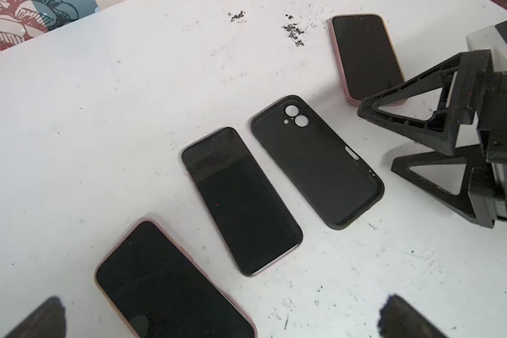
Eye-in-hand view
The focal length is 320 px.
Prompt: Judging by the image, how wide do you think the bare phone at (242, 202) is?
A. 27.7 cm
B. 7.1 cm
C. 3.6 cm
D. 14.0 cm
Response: B

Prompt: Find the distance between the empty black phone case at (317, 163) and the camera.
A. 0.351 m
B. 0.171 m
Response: A

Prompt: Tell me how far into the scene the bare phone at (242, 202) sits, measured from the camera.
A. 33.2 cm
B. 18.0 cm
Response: A

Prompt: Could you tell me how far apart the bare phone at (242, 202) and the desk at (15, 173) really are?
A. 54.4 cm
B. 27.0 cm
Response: B

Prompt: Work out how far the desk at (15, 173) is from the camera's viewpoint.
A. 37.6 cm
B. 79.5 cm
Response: A

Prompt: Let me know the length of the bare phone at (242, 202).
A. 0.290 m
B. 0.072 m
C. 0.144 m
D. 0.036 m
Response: C

